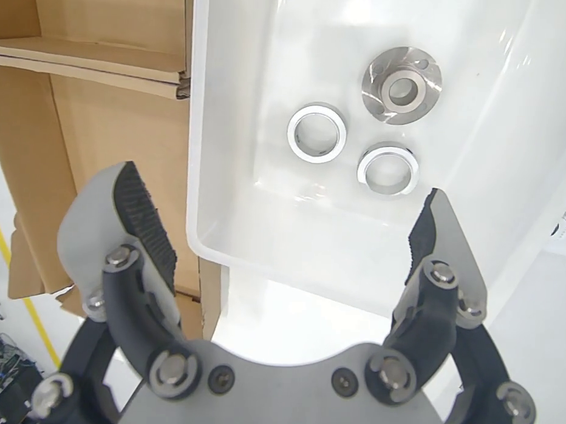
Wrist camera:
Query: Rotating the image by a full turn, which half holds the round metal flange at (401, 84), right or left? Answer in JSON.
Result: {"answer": "right"}
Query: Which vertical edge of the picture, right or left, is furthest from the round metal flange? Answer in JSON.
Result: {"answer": "left"}
